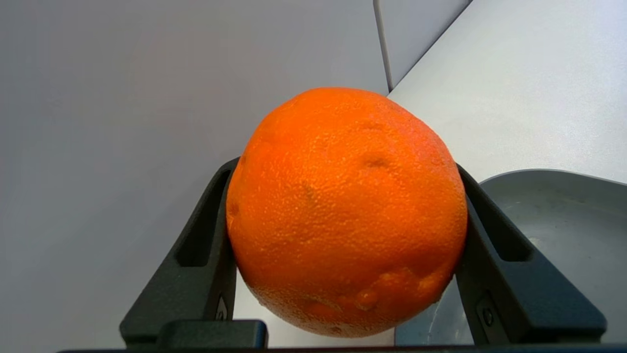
the dimpled orange width, estimated: 2.5 in.
